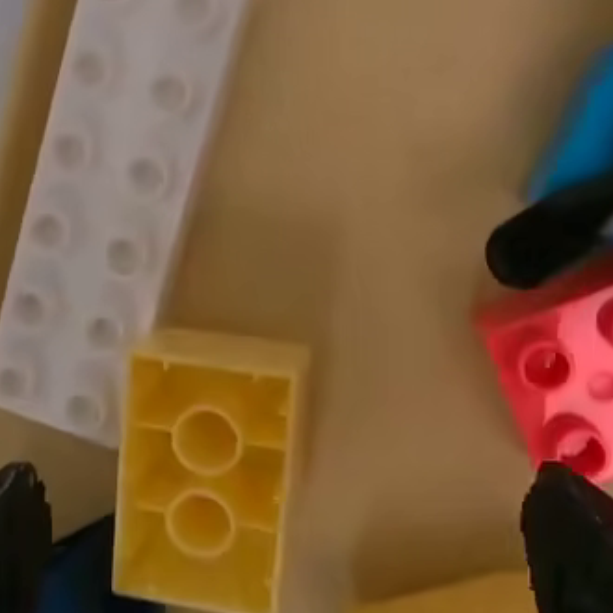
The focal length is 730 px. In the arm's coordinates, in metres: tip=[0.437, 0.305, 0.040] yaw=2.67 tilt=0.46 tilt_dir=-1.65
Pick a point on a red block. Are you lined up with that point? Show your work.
Red block: at (604, 383)
Spot straight below the gripper: (330, 396)
Offset right in the image ~ 0.049 m
Offset up in the image ~ 0.009 m
Image right, in the arm's axes = (cos(yaw), sin(yaw)) = (cos(2.67), sin(2.67)) = (-0.891, 0.454)
Image up, in the arm's axes = (-sin(yaw), cos(yaw)) = (-0.454, -0.891)
Move = offset right * image right + offset up * image up = 0.049 * (-0.891, 0.454) + 0.009 * (-0.454, -0.891) = (-0.048, 0.014) m
Goal = tip + move = (0.437, 0.305) + (-0.048, 0.014) = (0.389, 0.319) m
Length of the move = sqrt((-0.048)**2 + 0.014**2) = 0.050 m
Lined up (within 0.02 m)? 0.050 >= 0.02, so no
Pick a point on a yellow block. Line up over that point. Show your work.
Yellow block: at (212, 411)
Spot straight below the gripper: (330, 396)
Offset right in the image ~ -0.020 m
Offset up in the image ~ 0.001 m
Image right, in the arm's axes = (cos(yaw), sin(yaw)) = (cos(2.67), sin(2.67)) = (-0.891, 0.454)
Image up, in the arm's axes = (-sin(yaw), cos(yaw)) = (-0.454, -0.891)
Move = offset right * image right + offset up * image up = -0.020 * (-0.891, 0.454) + 0.001 * (-0.454, -0.891) = (0.017, -0.010) m
Goal = tip + move = (0.437, 0.305) + (0.017, -0.010) = (0.454, 0.295) m
Length of the move = sqrt(0.017**2 + (-0.010)**2) = 0.01972 m
Lined up before the move (within 0.02 m)? 0.01972 < 0.02, so yes
